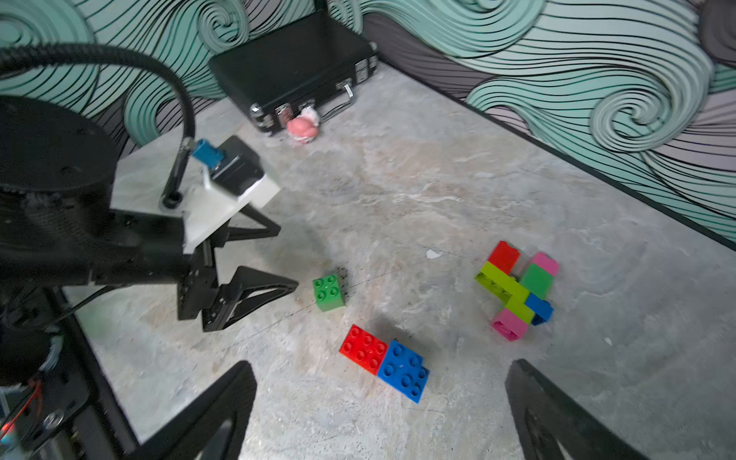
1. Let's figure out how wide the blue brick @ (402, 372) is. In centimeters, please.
4.6 centimeters.
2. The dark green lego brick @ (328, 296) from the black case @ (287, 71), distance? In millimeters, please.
429 millimeters.
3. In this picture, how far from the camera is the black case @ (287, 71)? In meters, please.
0.516 meters.
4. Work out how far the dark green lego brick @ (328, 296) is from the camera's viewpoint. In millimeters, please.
342 millimeters.
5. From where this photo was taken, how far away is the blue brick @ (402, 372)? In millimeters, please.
242 millimeters.
